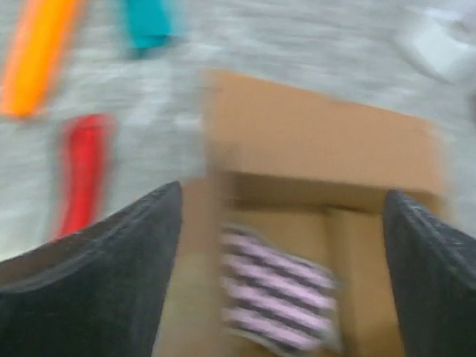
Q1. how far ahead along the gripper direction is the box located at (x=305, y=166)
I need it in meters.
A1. 0.155 meters.

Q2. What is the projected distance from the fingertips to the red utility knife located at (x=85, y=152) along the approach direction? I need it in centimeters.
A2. 15.7 centimeters.

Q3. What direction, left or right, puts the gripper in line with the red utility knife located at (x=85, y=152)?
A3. Left.

